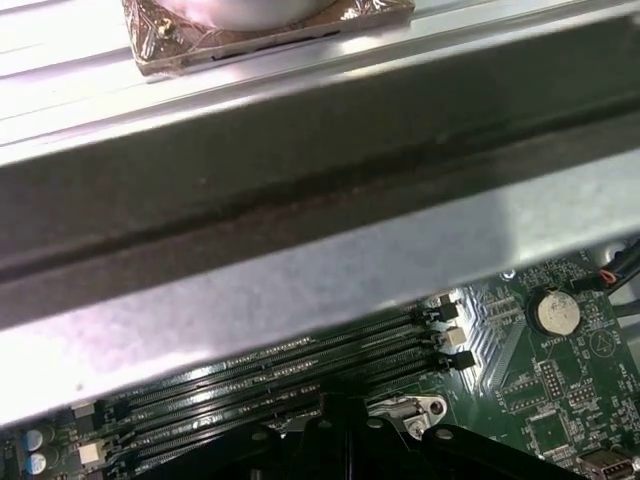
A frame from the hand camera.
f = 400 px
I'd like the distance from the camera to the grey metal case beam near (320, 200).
3.1 centimeters

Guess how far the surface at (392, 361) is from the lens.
17.6 centimeters

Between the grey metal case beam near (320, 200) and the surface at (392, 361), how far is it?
15.8 centimeters

